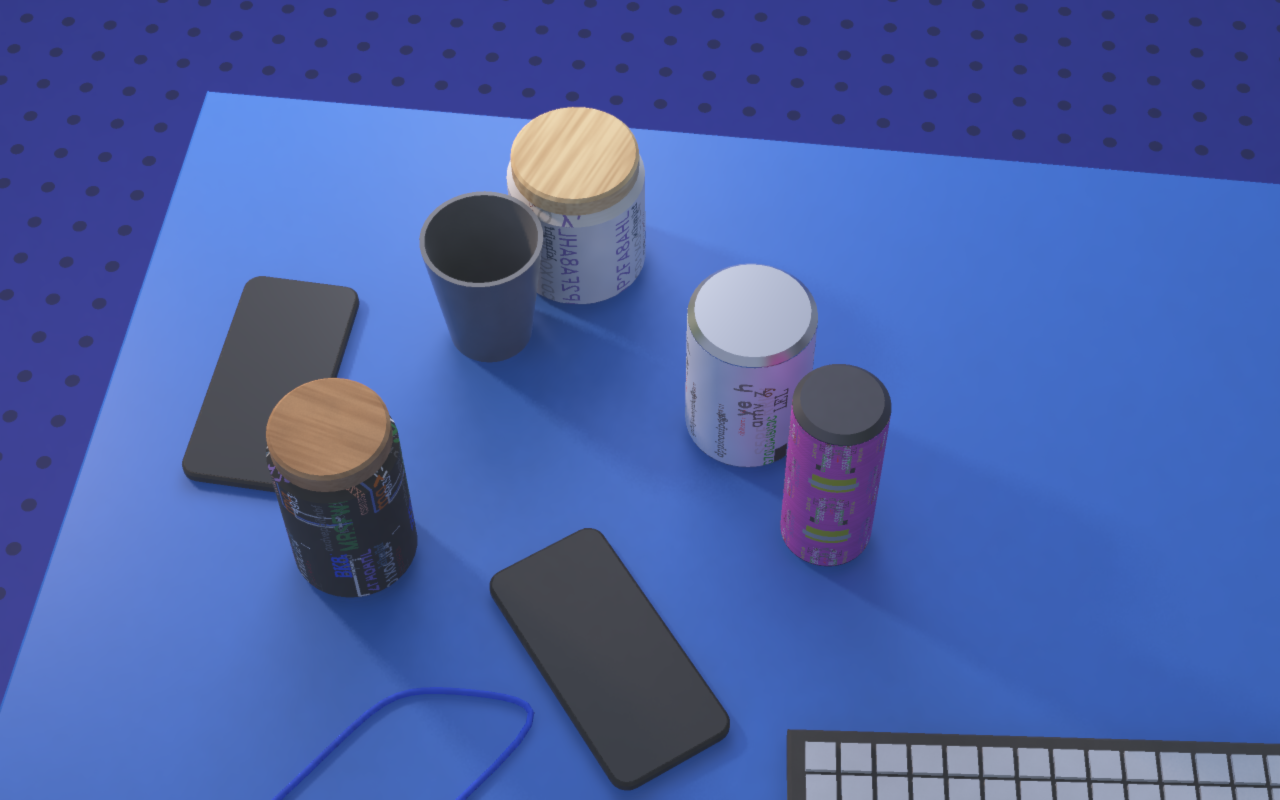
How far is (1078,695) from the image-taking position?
1.122 meters

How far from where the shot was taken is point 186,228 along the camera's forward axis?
4.332 ft

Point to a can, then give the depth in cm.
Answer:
[834, 463], 107.8 cm

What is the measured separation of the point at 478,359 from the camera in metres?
1.255

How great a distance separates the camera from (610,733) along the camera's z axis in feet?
3.615

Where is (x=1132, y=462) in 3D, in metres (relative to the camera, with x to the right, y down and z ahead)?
(0.295, 0.037, 1.210)

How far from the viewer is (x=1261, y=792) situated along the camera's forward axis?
3.510ft

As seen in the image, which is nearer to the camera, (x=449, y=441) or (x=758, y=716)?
(x=758, y=716)

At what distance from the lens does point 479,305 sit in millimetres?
1195

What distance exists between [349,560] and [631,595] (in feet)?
0.528

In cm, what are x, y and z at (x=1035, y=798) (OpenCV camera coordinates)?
(20.9, 21.1, 106.9)

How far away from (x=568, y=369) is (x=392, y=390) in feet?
0.358

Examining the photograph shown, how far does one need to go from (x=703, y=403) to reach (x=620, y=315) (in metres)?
0.129

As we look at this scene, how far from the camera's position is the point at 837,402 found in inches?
42.27

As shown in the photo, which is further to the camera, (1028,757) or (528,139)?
(528,139)

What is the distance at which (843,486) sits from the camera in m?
1.096

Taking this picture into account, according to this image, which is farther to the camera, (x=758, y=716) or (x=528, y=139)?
(x=528, y=139)

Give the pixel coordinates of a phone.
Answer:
(263, 369)

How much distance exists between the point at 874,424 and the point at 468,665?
0.880 ft
